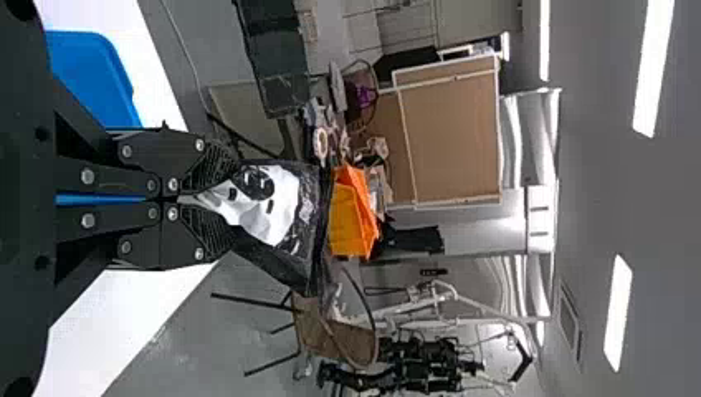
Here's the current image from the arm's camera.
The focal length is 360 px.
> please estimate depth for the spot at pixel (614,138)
I'd say 328.3 centimetres.
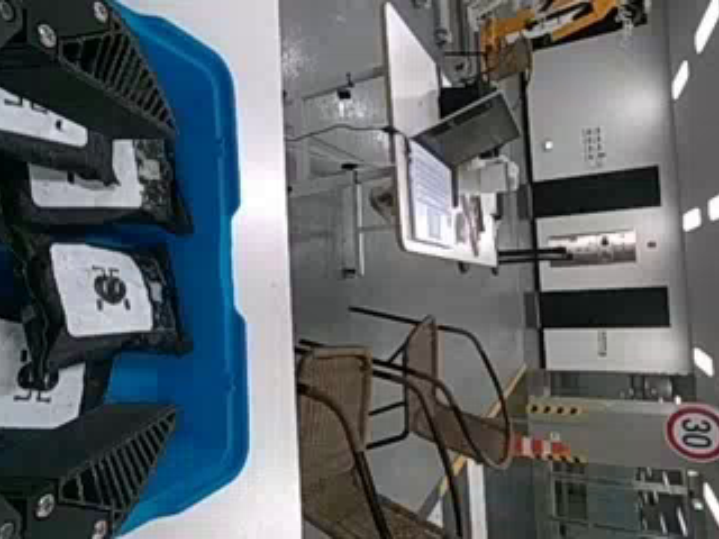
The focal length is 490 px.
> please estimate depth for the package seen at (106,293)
I'd say 29.2 centimetres.
